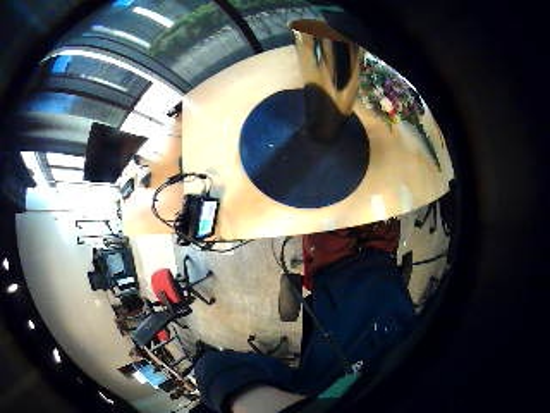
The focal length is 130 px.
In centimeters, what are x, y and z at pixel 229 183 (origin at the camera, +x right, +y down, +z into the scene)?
(-2.1, -9.4, 45.6)

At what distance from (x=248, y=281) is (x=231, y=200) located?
1.46 m

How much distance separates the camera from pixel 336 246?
0.51 m

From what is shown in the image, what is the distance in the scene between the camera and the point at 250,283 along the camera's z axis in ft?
5.11

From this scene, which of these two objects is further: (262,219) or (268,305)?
(268,305)

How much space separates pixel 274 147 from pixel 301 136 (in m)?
0.09

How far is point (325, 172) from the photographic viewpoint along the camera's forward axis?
11.81 inches

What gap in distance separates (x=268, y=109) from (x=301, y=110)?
108mm

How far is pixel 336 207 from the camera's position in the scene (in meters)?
0.30

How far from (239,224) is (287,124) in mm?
350

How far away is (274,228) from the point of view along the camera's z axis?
383 mm

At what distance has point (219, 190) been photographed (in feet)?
1.57

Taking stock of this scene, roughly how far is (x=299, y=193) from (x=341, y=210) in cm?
12.1

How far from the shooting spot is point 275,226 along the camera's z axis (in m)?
0.38

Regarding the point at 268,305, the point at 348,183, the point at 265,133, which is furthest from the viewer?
the point at 268,305

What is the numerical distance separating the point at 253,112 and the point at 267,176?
23.8 cm

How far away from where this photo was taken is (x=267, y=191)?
0.38m

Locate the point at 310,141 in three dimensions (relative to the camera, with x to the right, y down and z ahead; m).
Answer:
(0.207, -0.190, 0.315)

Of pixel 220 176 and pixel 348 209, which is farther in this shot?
pixel 220 176

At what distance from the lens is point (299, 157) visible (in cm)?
33.3

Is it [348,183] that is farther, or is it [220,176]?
[220,176]

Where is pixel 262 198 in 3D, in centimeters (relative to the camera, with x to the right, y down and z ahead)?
(8.0, -3.5, 40.1)

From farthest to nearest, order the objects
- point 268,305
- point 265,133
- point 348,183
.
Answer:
point 268,305 > point 265,133 > point 348,183
